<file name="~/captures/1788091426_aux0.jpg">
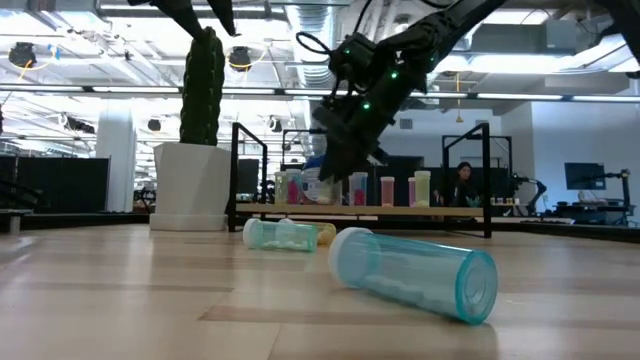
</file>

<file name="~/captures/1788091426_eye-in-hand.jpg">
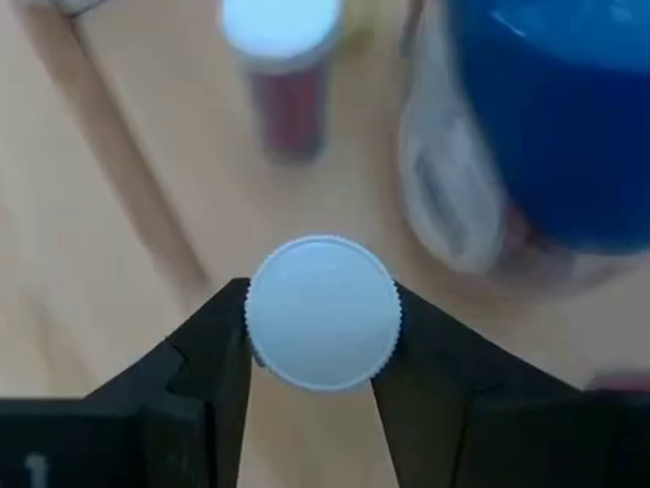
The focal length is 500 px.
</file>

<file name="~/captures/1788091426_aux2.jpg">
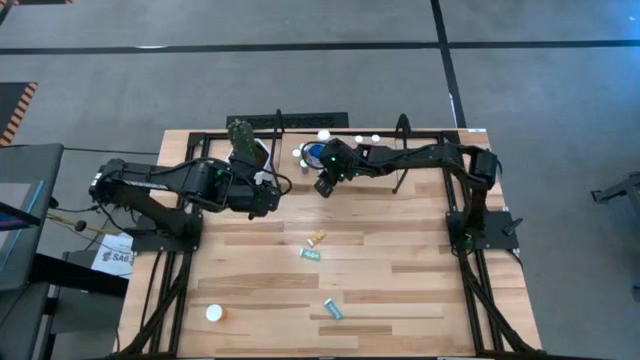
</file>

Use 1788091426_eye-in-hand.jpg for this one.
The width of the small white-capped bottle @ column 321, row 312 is 2.5 centimetres.
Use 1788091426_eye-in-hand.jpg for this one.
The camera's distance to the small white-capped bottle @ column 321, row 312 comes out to 8.0 centimetres.
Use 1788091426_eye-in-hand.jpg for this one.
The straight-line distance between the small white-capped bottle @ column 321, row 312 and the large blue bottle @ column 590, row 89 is 5.0 centimetres.
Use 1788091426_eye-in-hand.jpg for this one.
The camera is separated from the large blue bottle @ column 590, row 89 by 6.8 centimetres.
